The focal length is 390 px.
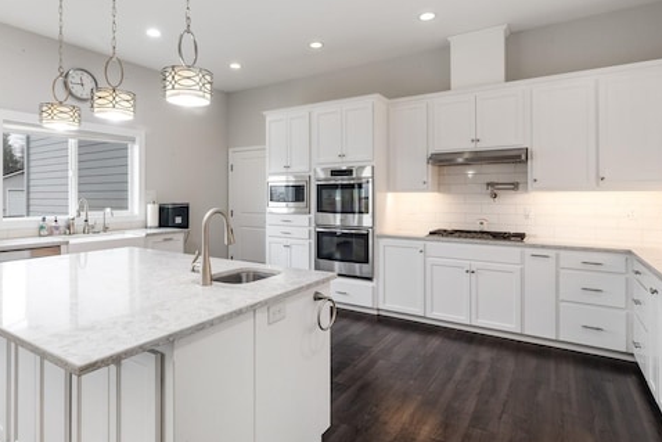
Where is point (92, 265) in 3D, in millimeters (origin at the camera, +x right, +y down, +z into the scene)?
(-1420, 260, 2225)

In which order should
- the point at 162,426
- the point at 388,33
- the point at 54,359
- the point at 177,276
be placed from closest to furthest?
the point at 54,359 < the point at 162,426 < the point at 177,276 < the point at 388,33

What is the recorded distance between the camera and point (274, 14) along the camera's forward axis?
11.4 feet

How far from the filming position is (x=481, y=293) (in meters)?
3.80

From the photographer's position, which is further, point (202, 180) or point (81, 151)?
point (202, 180)

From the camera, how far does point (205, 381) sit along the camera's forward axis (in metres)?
1.34

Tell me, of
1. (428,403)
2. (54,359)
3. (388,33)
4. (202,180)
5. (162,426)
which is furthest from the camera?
(202,180)

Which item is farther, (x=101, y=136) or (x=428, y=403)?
(x=101, y=136)

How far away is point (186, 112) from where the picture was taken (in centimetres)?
535

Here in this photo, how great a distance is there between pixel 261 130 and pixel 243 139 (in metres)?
0.38

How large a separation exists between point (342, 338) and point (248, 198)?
306 centimetres

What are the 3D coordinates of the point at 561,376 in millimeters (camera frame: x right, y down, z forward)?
(1661, 1117, 3054)

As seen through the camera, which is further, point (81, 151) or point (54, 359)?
point (81, 151)

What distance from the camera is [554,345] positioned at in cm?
359

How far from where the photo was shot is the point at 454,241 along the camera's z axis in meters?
3.88

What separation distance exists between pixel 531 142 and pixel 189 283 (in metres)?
3.31

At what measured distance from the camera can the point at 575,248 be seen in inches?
134

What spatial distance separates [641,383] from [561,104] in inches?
88.6

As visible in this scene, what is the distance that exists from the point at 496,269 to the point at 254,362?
9.19 ft

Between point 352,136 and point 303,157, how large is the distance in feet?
2.25

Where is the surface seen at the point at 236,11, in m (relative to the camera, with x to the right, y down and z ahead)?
(-0.87, -1.91, 3.38)

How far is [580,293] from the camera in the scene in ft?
11.2

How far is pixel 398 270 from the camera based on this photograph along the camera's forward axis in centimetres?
420
